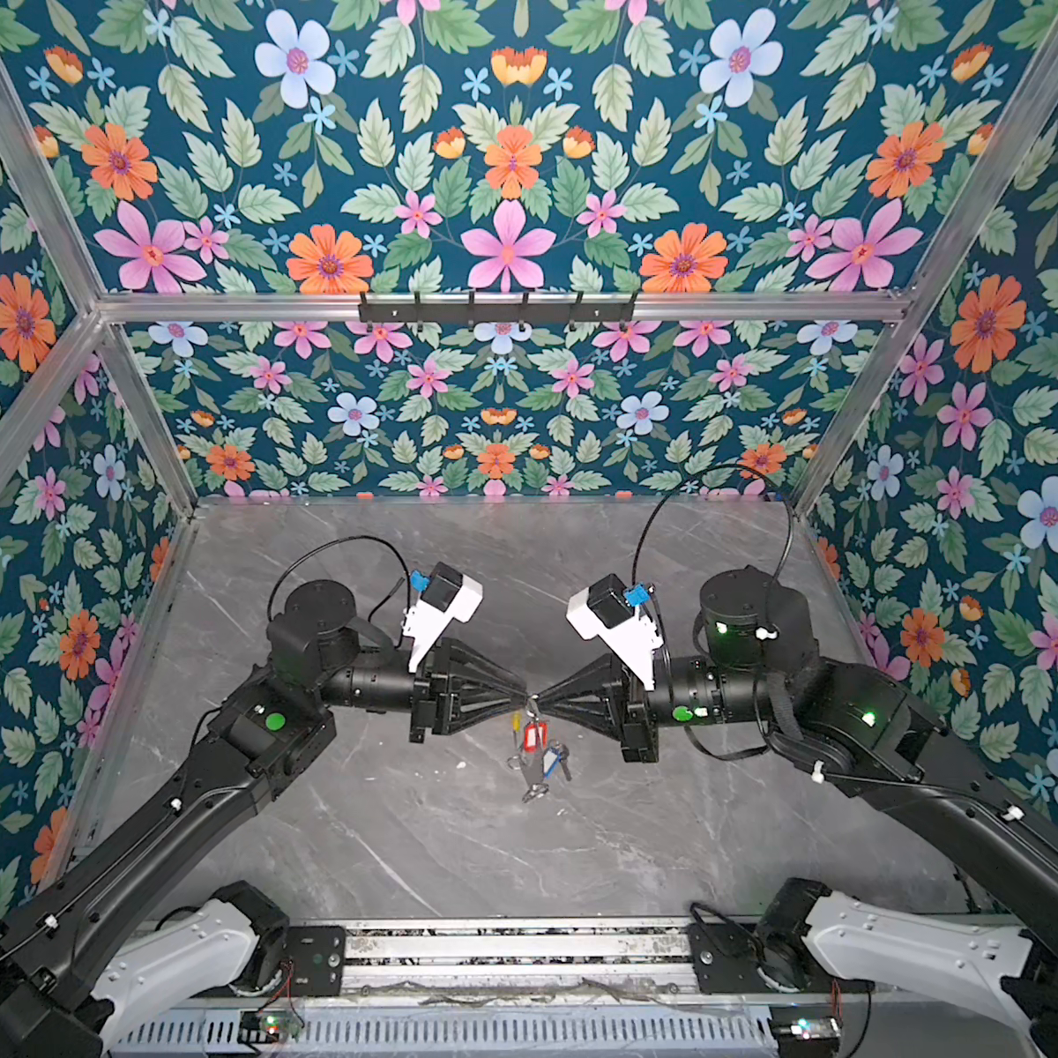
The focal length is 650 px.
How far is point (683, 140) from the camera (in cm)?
79.2
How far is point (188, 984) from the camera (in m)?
0.56
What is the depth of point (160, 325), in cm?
98.5
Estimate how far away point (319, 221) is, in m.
0.86
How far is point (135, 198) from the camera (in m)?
0.84
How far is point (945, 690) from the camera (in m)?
0.92
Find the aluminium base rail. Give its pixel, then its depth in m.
(607, 963), 0.763 m
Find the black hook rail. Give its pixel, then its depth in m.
(470, 314), 0.935 m
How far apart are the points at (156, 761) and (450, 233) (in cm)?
84.3
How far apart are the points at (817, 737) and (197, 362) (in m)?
1.00
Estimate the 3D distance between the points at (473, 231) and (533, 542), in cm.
52.8
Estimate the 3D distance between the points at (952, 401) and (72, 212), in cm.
122.8
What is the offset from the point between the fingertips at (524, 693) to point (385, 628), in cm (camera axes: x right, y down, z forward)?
-12.4, -6.2, -2.0
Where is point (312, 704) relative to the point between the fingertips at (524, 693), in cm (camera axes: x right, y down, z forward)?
-18.3, 0.0, -4.5
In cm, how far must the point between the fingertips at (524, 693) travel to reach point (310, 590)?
21.3
